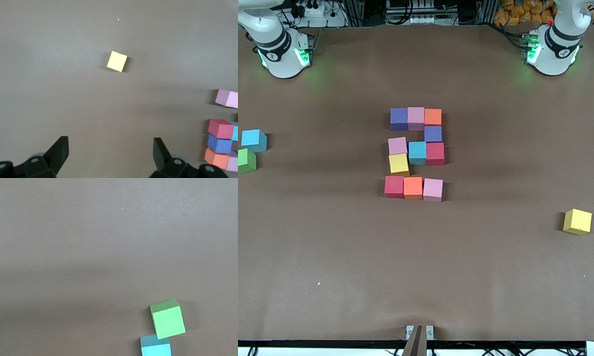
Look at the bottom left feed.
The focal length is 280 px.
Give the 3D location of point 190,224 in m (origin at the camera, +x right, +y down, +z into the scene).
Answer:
(0.158, -0.093, 0.596)

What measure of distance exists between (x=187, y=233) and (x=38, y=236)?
0.323 metres

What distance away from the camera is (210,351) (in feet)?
2.087

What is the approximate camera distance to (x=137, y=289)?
0.621 metres

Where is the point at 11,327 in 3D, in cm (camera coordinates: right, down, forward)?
(-24.3, 13.8, 64.5)

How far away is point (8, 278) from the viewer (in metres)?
0.629

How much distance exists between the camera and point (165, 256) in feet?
1.995

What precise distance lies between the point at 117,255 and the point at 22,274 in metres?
0.214

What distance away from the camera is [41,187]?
59.8cm

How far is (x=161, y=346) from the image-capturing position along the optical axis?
58.3 cm

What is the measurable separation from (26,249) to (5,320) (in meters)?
0.169

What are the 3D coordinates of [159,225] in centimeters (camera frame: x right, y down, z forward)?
(8.9, -9.1, 60.0)

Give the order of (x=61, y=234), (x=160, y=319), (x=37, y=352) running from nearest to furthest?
(x=160, y=319) < (x=61, y=234) < (x=37, y=352)

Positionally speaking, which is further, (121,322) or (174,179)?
(121,322)

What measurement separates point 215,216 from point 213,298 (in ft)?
0.606

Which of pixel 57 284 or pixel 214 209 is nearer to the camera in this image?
pixel 214 209

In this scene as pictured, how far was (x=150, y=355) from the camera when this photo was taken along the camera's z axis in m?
0.586

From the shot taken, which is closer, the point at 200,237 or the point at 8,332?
the point at 200,237

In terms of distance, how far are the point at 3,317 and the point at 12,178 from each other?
12.13 inches

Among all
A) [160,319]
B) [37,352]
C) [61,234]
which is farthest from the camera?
[37,352]

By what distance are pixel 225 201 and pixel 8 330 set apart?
0.563 m

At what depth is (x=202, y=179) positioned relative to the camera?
22.87 inches

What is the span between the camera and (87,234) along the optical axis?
1.997ft
